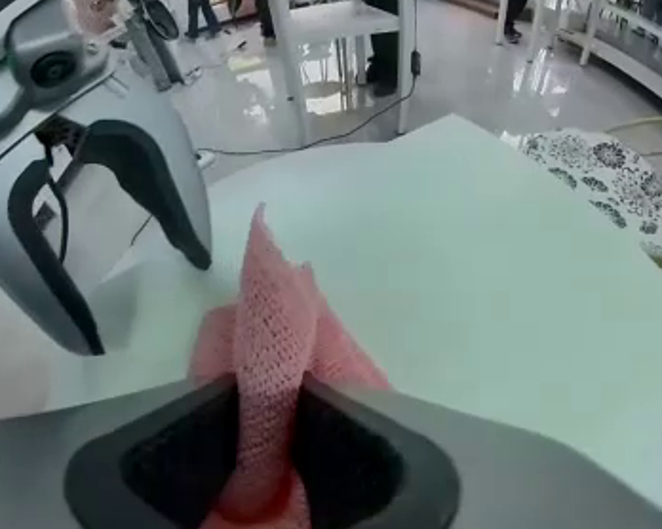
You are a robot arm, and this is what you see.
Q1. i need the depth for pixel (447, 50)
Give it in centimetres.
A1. 214.1 centimetres

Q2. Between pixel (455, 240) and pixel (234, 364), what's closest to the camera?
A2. pixel (234, 364)

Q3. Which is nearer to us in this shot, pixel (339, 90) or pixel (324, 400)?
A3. pixel (324, 400)

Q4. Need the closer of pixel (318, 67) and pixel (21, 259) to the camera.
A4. pixel (21, 259)

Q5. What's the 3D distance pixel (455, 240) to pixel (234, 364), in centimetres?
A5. 12.9 centimetres

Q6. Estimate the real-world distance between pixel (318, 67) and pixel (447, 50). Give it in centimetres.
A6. 119.5 centimetres

